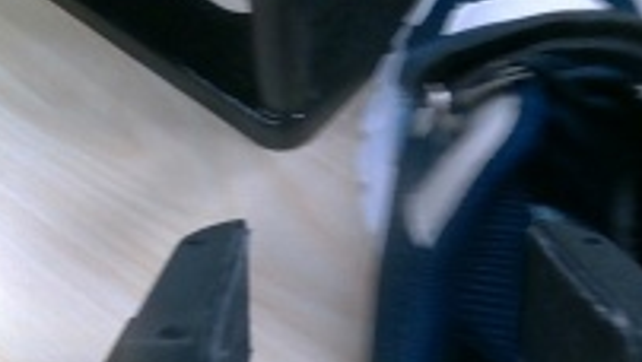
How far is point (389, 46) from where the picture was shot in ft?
0.763

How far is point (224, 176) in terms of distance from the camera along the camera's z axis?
212mm

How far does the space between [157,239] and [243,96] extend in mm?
51

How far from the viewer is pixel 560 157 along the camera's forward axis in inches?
6.24

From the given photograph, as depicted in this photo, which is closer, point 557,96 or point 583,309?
point 583,309

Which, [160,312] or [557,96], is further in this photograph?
[557,96]

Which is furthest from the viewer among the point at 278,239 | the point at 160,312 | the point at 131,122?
the point at 131,122

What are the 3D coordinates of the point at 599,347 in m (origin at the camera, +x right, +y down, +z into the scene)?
(0.032, 0.019, 0.077)

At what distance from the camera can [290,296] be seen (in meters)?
0.191

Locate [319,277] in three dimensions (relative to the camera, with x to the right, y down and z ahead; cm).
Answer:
(0.0, 2.8, 19.4)

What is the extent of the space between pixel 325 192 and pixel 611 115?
3.36 inches

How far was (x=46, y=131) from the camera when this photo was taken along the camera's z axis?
220 mm

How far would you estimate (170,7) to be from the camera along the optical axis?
234mm

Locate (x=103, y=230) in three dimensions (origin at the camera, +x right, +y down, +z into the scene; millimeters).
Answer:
(-63, 15, 202)

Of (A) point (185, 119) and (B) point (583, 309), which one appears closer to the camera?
(B) point (583, 309)

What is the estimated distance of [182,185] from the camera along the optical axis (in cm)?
21.0

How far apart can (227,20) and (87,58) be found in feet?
0.162

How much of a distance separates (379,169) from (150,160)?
0.232ft

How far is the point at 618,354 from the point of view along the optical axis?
0.073 metres

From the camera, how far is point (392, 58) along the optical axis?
0.768 ft

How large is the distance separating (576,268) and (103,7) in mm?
194

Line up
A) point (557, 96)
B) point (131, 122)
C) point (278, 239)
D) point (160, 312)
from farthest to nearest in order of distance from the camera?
point (131, 122) > point (278, 239) > point (557, 96) > point (160, 312)

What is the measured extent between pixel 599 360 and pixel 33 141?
18.9 cm
